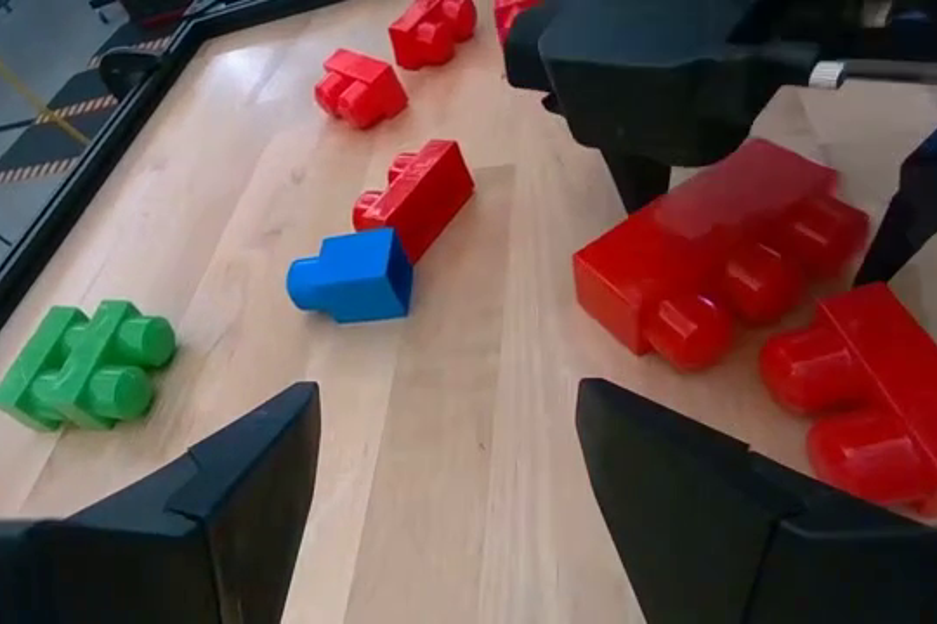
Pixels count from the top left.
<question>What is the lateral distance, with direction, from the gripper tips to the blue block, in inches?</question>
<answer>left 1.2</answer>
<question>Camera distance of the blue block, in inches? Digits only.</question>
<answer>10.2</answer>
